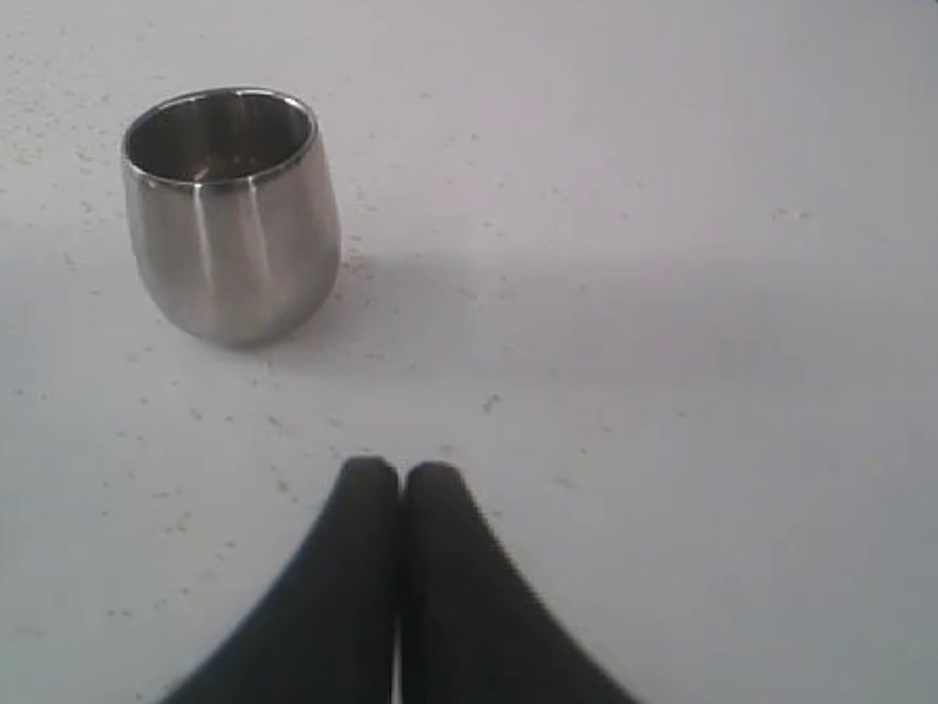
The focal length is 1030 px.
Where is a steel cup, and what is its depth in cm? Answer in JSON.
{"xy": [229, 216], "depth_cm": 35.2}
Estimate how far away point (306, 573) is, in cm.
8.9
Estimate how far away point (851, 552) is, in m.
0.304
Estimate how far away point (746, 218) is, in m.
0.440
